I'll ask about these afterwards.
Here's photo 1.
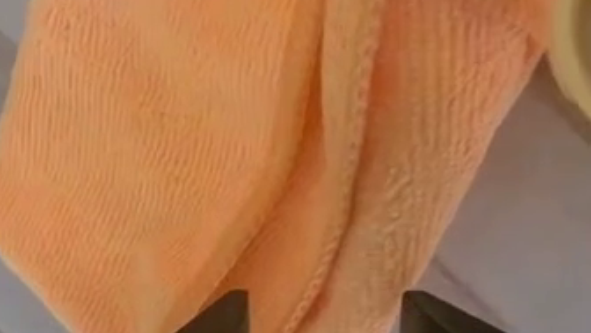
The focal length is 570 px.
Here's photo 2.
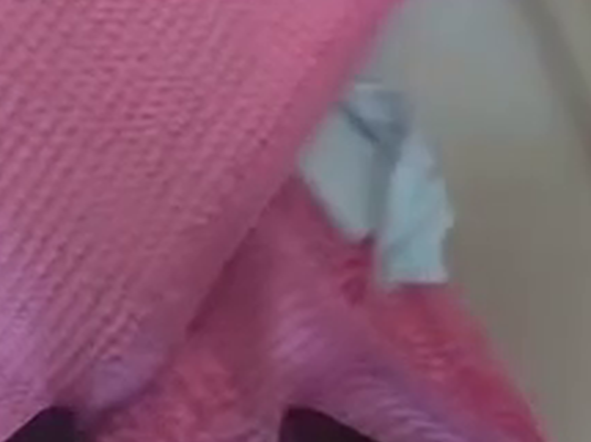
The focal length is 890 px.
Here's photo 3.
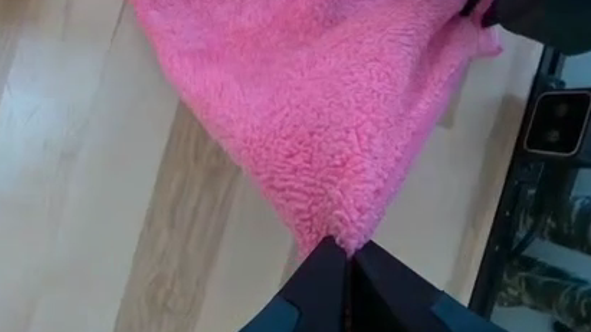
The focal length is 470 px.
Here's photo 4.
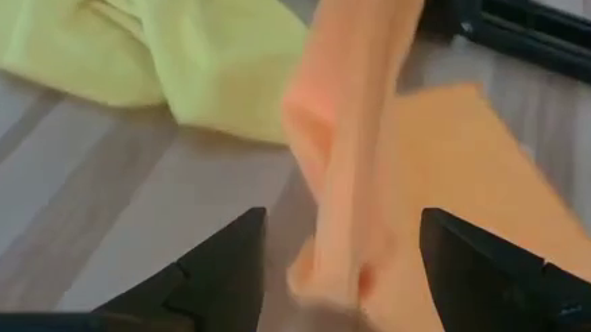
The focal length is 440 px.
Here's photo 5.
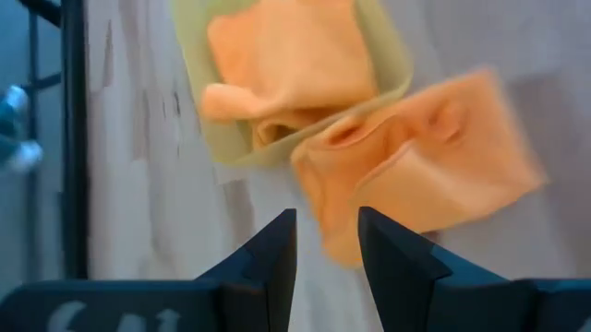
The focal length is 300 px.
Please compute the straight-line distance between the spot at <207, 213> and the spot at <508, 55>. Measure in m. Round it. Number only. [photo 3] 0.23
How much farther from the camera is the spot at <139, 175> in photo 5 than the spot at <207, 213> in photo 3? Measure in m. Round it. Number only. 0.09
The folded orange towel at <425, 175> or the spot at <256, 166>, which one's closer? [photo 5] folded orange towel at <425, 175>
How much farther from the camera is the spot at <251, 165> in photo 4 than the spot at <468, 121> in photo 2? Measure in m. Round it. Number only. 0.20
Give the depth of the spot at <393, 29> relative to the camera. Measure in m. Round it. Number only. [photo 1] 0.11
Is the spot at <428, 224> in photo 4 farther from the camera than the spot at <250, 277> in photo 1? No.
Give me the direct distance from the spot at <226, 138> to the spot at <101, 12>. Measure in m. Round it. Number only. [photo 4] 0.16
